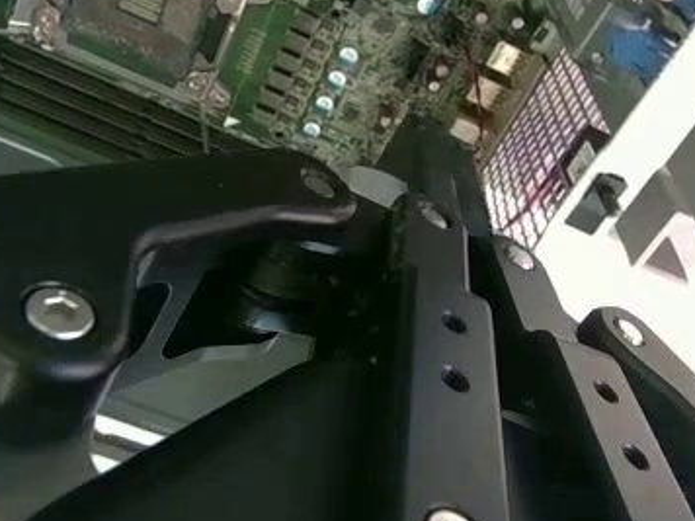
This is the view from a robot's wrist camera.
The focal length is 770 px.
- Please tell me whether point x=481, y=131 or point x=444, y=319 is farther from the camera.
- Point x=481, y=131
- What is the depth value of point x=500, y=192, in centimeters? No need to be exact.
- 30cm
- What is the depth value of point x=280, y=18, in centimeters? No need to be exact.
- 34cm
